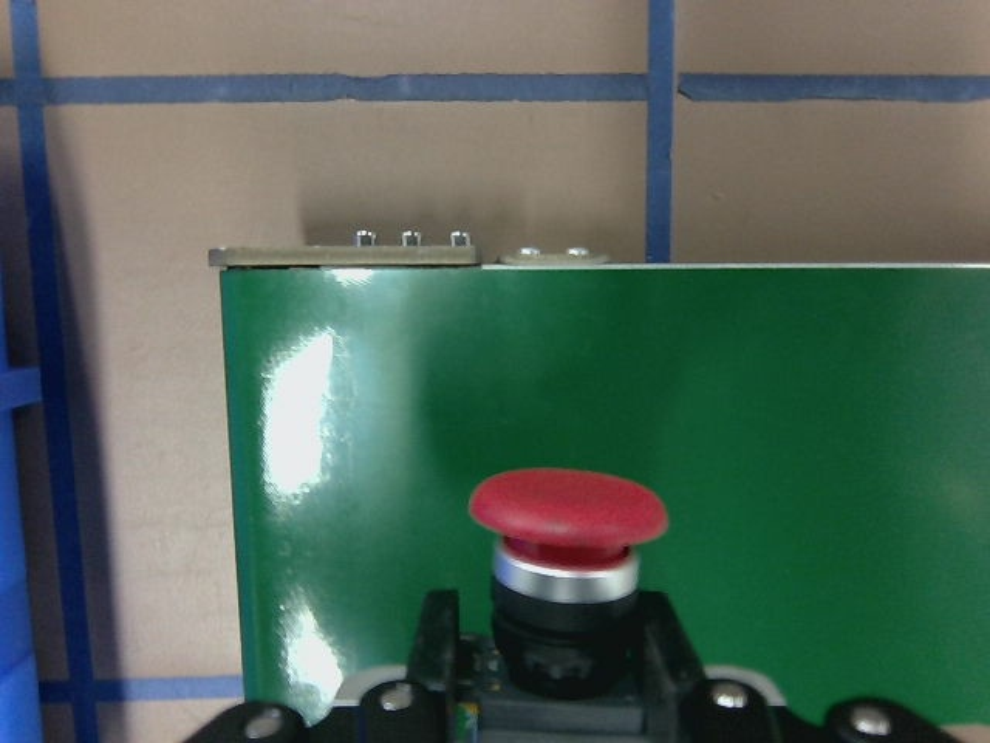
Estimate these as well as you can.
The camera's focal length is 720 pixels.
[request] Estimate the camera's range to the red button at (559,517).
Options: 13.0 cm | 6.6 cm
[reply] 13.0 cm
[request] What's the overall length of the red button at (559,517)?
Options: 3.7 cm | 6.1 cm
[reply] 3.7 cm
